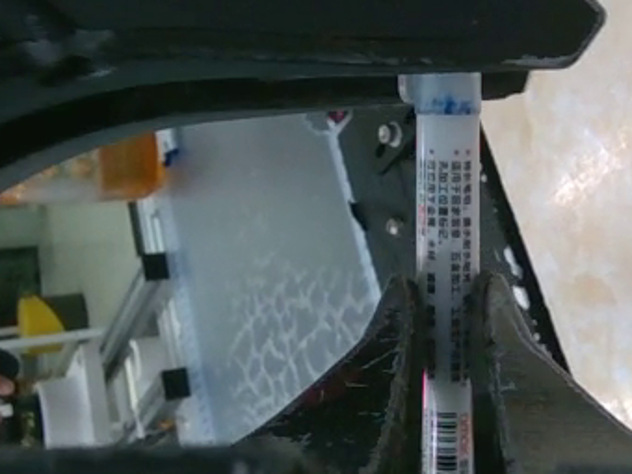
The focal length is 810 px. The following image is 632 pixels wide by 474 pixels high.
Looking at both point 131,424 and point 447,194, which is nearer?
point 447,194

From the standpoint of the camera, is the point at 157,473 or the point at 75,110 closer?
the point at 157,473

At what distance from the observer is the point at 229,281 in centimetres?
68.1

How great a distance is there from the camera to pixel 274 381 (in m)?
0.606

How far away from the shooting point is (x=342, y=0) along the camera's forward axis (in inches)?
4.64

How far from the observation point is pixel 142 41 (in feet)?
0.353

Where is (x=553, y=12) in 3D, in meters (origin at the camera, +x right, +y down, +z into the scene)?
(0.038, -0.036, 0.123)

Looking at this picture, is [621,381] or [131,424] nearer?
[621,381]

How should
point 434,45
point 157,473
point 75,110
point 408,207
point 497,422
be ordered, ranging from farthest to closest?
point 408,207 → point 75,110 → point 434,45 → point 497,422 → point 157,473

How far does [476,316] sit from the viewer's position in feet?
0.413

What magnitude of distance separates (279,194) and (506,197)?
24.7 centimetres

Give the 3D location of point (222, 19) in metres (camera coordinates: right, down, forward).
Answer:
(-0.013, -0.030, 0.114)

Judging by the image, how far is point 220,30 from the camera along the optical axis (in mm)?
114

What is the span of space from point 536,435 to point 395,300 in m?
0.053

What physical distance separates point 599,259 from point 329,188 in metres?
0.230

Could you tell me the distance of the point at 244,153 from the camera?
635 mm

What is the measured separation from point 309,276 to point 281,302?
0.054 m

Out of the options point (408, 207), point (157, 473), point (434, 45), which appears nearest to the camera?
point (157, 473)

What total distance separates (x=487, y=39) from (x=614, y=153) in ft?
0.626

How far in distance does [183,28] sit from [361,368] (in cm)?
5.1

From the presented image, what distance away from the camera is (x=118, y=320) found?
95.1 cm

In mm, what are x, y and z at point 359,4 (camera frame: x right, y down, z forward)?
(7, -34, 118)

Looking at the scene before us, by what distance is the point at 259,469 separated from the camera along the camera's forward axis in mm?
38
